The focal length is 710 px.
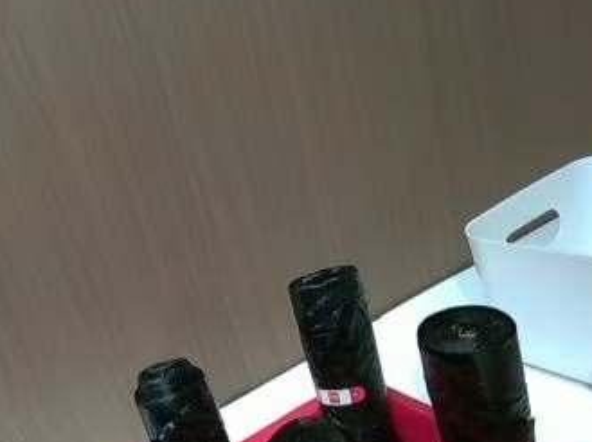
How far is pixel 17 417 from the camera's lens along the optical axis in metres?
0.536

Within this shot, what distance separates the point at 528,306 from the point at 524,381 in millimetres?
225

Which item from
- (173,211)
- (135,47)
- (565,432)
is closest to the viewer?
(565,432)

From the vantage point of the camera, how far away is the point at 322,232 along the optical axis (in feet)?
2.256

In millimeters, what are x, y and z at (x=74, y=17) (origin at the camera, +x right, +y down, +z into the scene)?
(-167, -154, 523)

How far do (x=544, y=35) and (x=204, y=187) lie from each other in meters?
0.438

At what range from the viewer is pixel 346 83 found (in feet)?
2.221

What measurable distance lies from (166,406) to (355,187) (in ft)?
1.223

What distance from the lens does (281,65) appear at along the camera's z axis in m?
0.634

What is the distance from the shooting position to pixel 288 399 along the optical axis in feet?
2.095

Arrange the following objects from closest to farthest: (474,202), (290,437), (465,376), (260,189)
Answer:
(290,437)
(465,376)
(260,189)
(474,202)

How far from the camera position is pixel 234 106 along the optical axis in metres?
0.613

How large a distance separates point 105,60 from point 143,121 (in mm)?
57

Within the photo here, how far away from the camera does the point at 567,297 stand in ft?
1.753

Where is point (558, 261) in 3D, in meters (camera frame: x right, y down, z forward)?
(0.181, 0.029, 0.525)

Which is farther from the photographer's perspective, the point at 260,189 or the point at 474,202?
the point at 474,202

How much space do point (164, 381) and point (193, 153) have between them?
0.851ft

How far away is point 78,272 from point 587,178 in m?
0.462

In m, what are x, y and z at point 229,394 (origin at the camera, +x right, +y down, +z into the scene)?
(-0.062, 0.162, 0.652)

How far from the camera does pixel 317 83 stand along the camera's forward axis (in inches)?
25.92

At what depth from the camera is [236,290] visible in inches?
25.18

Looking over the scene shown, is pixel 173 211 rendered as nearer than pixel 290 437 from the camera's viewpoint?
No
